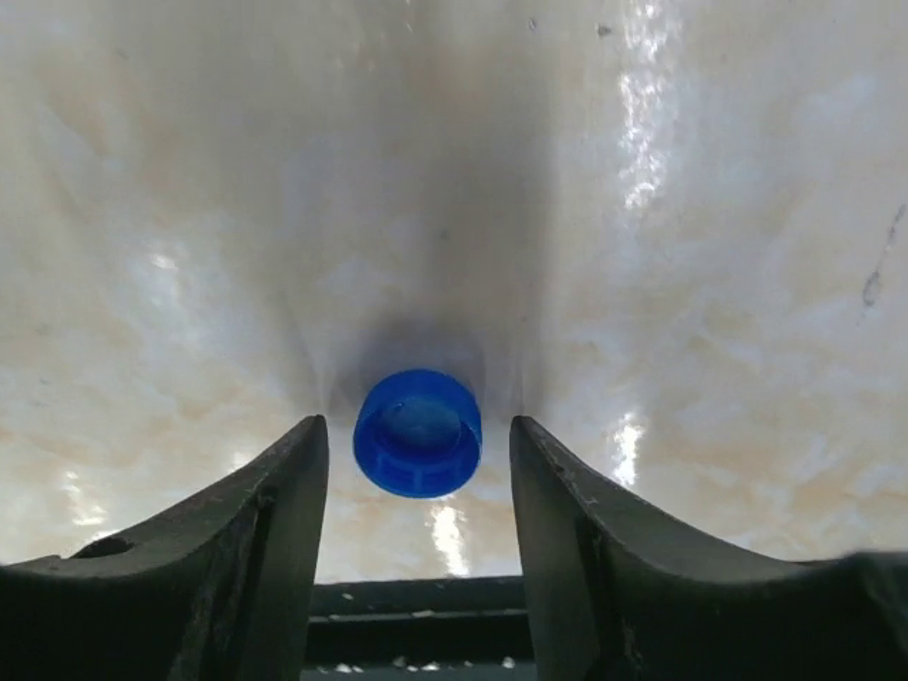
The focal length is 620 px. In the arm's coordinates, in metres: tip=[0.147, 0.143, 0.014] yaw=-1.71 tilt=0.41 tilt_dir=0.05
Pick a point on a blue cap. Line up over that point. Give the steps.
Blue cap: pixel (416, 436)
Spot straight below the gripper: (419, 429)
Error right in the image ≈ -0.001 m
Error up in the image ≈ -0.001 m
Image right, in the arm's axes = (cos(yaw), sin(yaw)) = (cos(-1.71), sin(-1.71)) = (-0.139, -0.990)
Image up, in the arm's axes = (-sin(yaw), cos(yaw)) = (0.990, -0.139)
Move = error right × image right + error up × image up = -0.001 × (-0.139, -0.990) + (-0.001) × (0.990, -0.139) = (-0.001, 0.001) m
Goal = tip + move = (0.147, 0.143) + (-0.001, 0.001) = (0.146, 0.144) m
Length of the move = √((-0.001)² + 0.001²) = 0.001 m
Lined up before moving (within 0.02 m)? 0.001 < 0.02, so yes
